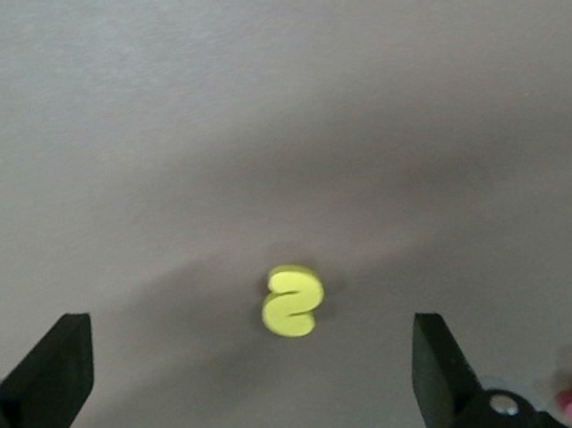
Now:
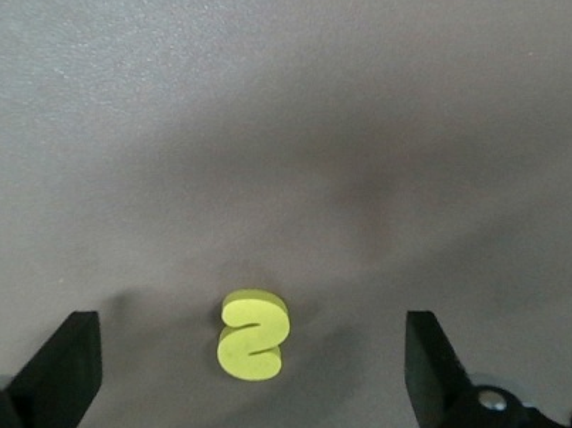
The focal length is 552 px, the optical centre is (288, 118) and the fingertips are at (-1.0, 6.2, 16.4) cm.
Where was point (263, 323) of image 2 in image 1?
[301, 291]
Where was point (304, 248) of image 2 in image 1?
[337, 235]
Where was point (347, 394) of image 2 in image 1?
[364, 356]
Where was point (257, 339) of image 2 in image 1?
[295, 304]
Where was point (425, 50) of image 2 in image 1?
[443, 84]
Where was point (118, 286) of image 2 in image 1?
[174, 265]
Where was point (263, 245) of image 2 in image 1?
[305, 230]
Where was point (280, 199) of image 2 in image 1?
[320, 194]
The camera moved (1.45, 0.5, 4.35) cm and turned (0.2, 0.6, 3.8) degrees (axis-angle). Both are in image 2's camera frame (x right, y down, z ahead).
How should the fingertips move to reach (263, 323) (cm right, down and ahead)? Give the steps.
Same point in image 1: (301, 291)
Lens distortion: small
Corrected for the turn = (301, 291) rotated by (-0.2, -0.6, -3.8) degrees = (307, 292)
Disparity in x = 307 - 263 = 44 px
Pixels from centre = 307 - 288 = 19 px
Depth = (focal length * move right - pixels from centre * move ahead) / disparity = (552 * 1.45 - 19 * 4.35) / 44 = (800.4 - 82.65) / 44 = 717.75 / 44 = 16.3 cm
Right of the camera = (x - centre x) * depth / focal length = (263 - 288) * 16.3 / 552 = -0.7 cm
Down from the camera = (y - centre y) * depth / focal length = (323 - 118) * 16.3 / 552 = 6.1 cm
Offset = (right, down, depth) - fingertips = (-0.7, 6.1, 16.3) - (-1.0, 6.2, 16.4) = (0.3, -0.1, -0.1) cm
Between the fingers? yes
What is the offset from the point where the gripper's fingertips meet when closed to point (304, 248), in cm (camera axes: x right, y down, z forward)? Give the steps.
Same point in image 1: (337, 235)
Lens distortion: small
Corrected for the turn = (337, 235) rotated by (-0.2, -0.6, -3.8) degrees = (339, 234)
Disparity in x = 339 - 304 = 35 px
Pixels from centre = 339 - 288 = 51 px
Depth = (focal length * move right - pixels from centre * move ahead) / disparity = (552 * 1.45 - 51 * 4.35) / 35 = (800.4 - 221.85) / 35 = 578.55 / 35 = 16.5 cm
Right of the camera = (x - centre x) * depth / focal length = (304 - 288) * 16.5 / 552 = 0.5 cm
Down from the camera = (y - centre y) * depth / focal length = (248 - 118) * 16.5 / 552 = 3.9 cm
Offset = (right, down, depth) - fingertips = (0.5, 3.9, 16.5) - (-1.0, 6.2, 16.4) = (1.5, -2.3, 0.1) cm
Between the fingers? no
